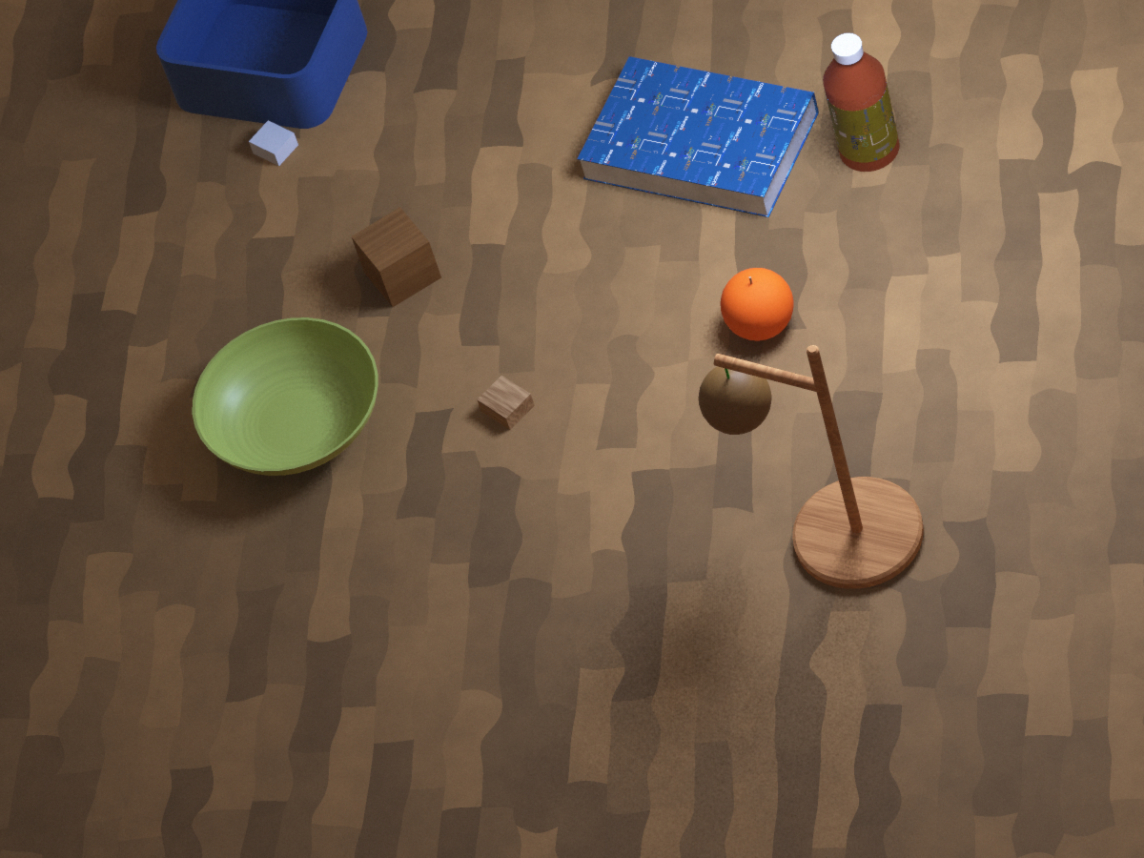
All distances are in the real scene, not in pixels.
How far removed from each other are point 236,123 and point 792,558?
2.857ft

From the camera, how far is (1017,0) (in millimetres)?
4799

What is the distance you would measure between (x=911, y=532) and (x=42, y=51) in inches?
47.78

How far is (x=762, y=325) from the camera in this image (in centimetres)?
455.3

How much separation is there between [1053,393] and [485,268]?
0.621 meters

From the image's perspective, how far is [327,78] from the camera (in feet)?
15.965

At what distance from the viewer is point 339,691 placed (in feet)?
14.570

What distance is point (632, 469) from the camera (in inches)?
178.43

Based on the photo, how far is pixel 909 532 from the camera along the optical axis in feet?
14.454

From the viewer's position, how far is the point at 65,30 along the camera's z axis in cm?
504.0

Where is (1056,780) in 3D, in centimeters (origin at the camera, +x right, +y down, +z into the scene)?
(44.6, 32.3, 422.6)

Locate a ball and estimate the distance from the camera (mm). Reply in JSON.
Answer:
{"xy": [734, 400], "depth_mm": 4284}

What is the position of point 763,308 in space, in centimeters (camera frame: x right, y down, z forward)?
(18.9, -11.9, 454.7)

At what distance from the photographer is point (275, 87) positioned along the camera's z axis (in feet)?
15.876

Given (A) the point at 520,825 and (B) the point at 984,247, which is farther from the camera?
(B) the point at 984,247

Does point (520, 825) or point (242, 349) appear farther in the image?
point (242, 349)

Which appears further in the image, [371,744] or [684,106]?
[684,106]

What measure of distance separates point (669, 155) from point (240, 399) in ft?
1.664
